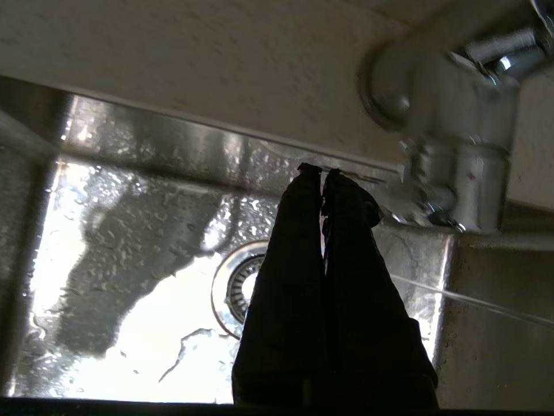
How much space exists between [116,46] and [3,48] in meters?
0.05

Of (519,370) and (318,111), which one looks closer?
(318,111)

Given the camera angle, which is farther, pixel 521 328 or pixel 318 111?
pixel 521 328

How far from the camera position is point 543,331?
339 mm

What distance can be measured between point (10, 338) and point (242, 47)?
0.34 metres

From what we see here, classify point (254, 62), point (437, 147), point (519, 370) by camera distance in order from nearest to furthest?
1. point (437, 147)
2. point (254, 62)
3. point (519, 370)

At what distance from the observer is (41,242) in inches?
14.09

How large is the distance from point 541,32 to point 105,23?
0.610ft

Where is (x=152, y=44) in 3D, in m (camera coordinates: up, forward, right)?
(0.083, 0.192, -0.063)

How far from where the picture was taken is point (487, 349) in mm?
391

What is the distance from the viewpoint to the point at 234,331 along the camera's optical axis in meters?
0.42

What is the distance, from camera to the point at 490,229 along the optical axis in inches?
6.13

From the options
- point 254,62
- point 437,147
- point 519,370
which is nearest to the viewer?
point 437,147

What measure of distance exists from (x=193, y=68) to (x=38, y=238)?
261mm

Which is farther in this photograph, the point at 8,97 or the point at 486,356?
the point at 486,356

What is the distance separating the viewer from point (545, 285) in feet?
1.13

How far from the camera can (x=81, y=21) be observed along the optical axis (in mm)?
183

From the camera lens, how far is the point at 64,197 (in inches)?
14.16

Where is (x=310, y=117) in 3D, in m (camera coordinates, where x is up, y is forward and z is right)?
(0.052, 0.217, 0.019)

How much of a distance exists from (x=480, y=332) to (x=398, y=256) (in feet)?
0.39

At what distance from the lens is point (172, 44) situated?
0.639 ft

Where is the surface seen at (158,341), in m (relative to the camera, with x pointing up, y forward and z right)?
(-0.140, 0.394, -0.124)

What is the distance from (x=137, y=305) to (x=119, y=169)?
139 millimetres
